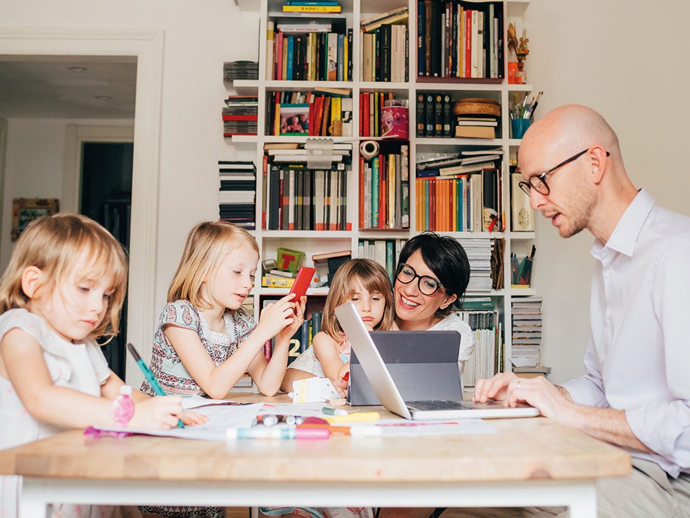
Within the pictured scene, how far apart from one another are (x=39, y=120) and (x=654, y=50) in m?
5.07

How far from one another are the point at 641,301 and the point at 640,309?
2 centimetres

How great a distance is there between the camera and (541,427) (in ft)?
3.60

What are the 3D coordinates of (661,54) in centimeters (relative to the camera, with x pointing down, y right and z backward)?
(-78, 120, -238)

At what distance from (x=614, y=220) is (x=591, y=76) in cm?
174

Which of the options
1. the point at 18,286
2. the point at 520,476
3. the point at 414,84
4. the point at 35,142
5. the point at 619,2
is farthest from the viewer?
the point at 35,142

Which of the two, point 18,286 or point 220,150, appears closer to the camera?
point 18,286

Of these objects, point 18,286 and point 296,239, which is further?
point 296,239

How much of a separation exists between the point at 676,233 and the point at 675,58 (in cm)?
123

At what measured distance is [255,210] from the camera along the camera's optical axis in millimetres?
3205

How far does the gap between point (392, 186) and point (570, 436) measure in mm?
2349

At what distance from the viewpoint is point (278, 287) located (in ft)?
10.4

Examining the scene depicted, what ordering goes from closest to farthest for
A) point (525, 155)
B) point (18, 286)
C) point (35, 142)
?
point (18, 286) → point (525, 155) → point (35, 142)

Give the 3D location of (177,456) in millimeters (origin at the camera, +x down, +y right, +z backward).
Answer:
(255, -217, -806)

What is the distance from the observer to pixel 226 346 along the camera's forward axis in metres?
1.84

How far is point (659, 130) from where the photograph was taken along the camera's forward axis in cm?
237

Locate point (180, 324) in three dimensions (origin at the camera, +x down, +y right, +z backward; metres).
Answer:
(0.18, -0.45, -1.70)

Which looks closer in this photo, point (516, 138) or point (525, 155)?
point (525, 155)

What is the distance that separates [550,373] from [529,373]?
0.66 feet

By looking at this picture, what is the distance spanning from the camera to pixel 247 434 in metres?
0.95

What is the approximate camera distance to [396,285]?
2248 mm

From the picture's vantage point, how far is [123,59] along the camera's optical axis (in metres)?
3.57

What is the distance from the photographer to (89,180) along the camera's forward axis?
601 cm
